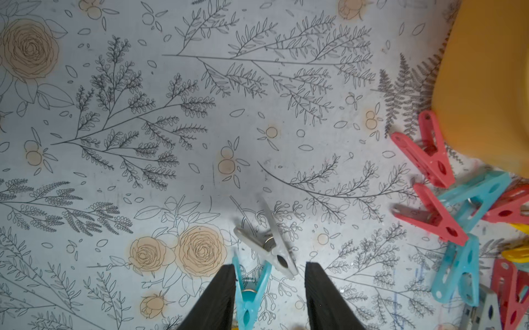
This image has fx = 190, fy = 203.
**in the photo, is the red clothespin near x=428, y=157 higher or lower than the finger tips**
Higher

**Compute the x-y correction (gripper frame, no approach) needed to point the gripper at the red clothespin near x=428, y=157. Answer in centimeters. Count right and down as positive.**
+11.9, -3.1

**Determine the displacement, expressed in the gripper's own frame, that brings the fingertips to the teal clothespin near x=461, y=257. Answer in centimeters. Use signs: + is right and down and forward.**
+14.9, +3.5, +3.4

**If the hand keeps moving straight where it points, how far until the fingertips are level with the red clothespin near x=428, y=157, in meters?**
0.062

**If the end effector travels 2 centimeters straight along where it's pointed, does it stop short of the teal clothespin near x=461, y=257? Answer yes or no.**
Yes

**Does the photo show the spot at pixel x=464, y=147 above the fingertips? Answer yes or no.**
Yes

